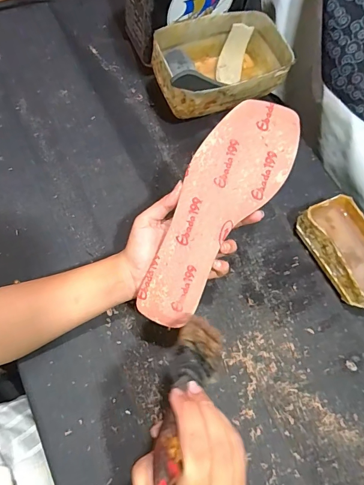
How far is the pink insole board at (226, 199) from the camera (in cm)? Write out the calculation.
Edges: (282, 105), (139, 312)
Real size ≈ 24.6 cm
Size in the image = √((282 - 139)² + (312 - 105)²) = 252 px
Focal length ≈ 360 px
Distance from the camera = focal length × real size / size in the image = 360 × 24.6 / 252 = 35.1 cm
